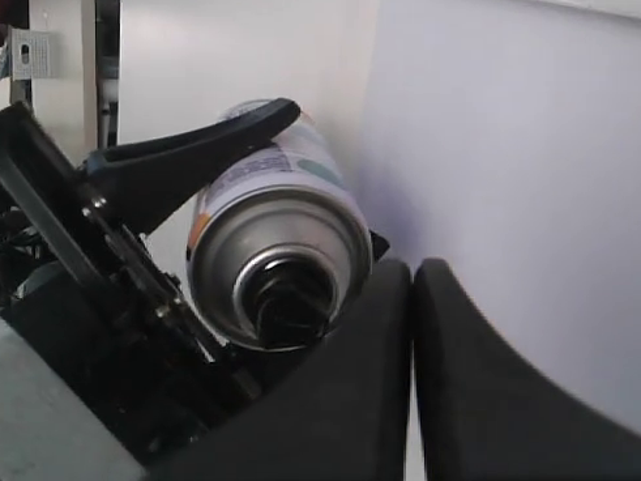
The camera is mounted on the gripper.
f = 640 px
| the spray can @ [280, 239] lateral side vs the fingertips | Left. |
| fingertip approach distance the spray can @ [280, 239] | 8.0 cm. |
